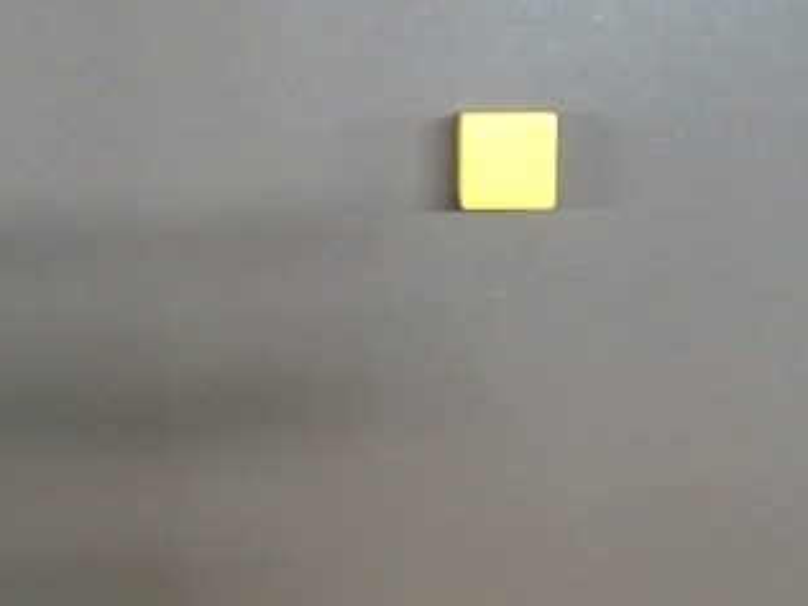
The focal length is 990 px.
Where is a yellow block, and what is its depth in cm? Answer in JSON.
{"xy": [510, 147], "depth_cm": 51.6}
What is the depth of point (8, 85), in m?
0.557
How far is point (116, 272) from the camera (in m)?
0.580
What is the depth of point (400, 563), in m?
0.617
